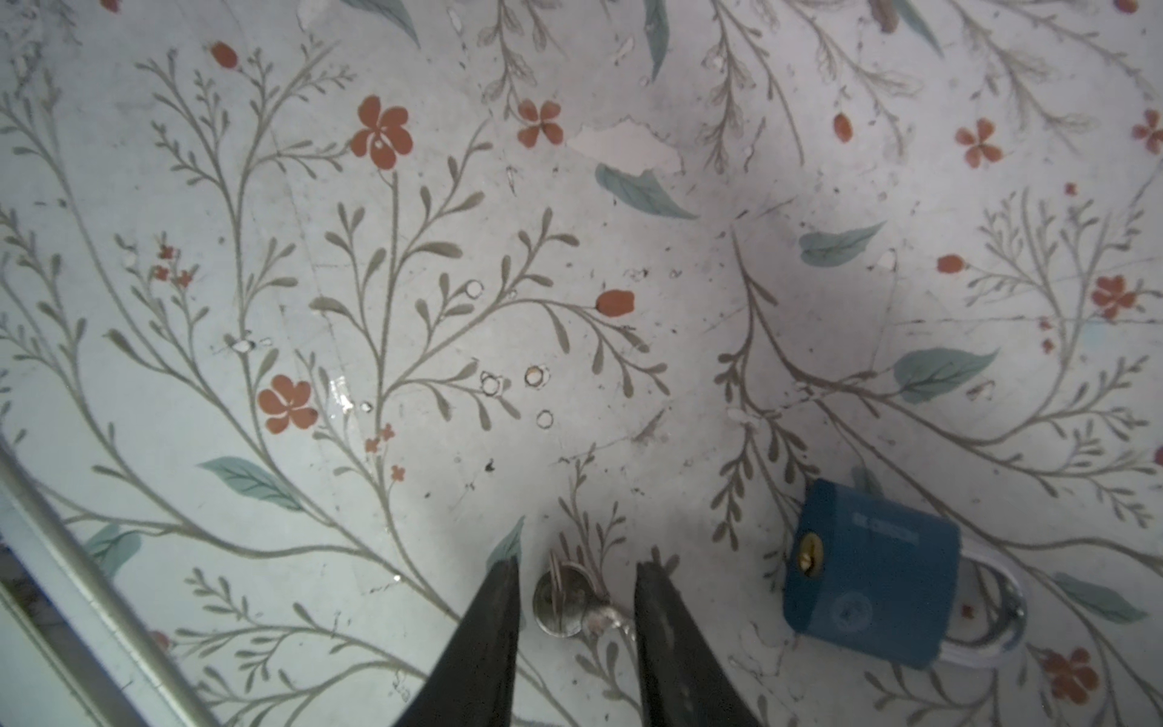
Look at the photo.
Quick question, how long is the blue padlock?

64 mm or so.

